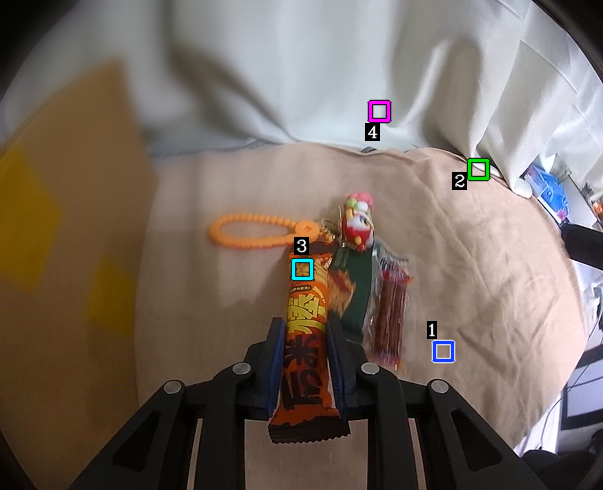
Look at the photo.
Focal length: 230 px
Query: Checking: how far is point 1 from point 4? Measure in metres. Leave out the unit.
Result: 0.286
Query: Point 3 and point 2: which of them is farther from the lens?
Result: point 2
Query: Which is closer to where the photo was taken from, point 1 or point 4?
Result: point 1
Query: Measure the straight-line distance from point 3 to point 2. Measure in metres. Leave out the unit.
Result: 0.382
